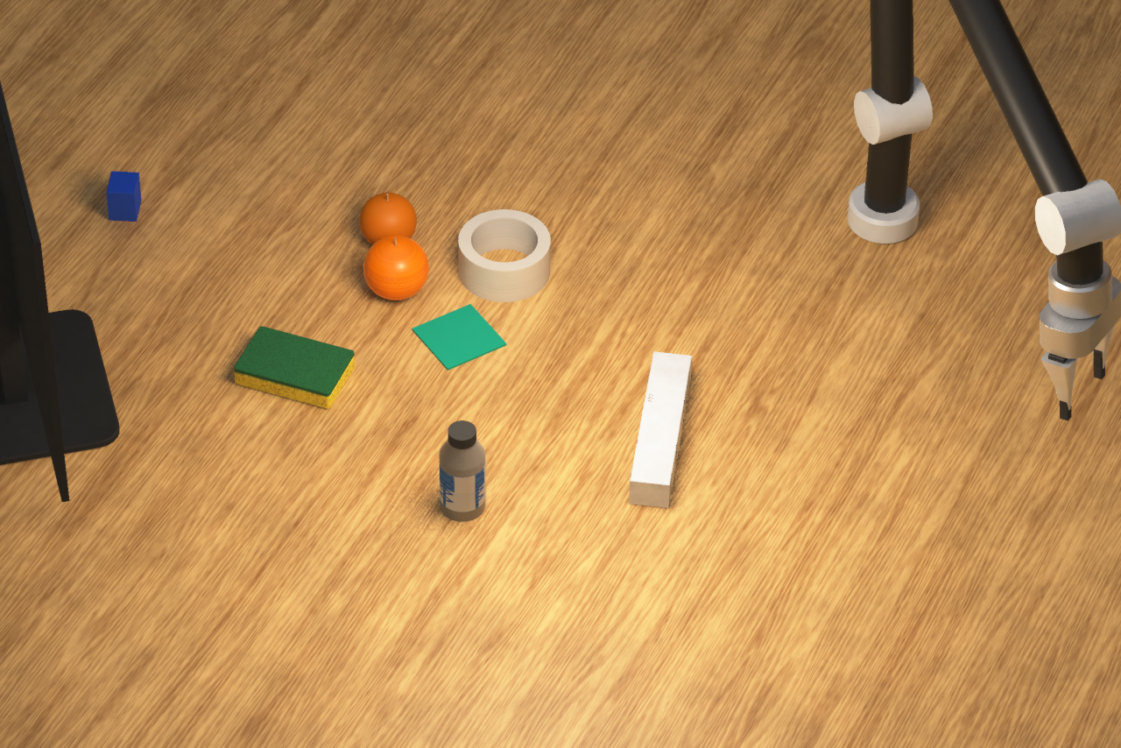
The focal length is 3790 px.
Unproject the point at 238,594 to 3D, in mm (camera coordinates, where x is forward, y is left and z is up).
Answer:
(3958, 337, -230)

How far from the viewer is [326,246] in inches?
171.34

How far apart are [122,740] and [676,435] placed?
2.290ft

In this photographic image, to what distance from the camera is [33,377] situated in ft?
13.12

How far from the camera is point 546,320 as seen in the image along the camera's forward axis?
14.000 feet

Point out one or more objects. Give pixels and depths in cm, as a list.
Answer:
- sponge (294, 367): 417.0 cm
- bottle (461, 473): 398.7 cm

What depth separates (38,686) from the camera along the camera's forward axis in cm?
386.3

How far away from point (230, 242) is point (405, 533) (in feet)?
1.67

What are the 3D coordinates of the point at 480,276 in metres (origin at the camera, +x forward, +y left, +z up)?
(4.270, 0.090, 0.110)

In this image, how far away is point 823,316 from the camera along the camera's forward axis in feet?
14.03

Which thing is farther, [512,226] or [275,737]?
[512,226]

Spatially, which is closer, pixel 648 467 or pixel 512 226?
pixel 648 467

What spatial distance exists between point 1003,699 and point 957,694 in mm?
47

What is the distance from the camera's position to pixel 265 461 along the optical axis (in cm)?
410.0

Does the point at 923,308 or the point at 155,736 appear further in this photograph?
the point at 923,308

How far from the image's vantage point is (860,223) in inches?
171.52

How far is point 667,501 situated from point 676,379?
6.46 inches

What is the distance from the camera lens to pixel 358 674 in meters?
3.88
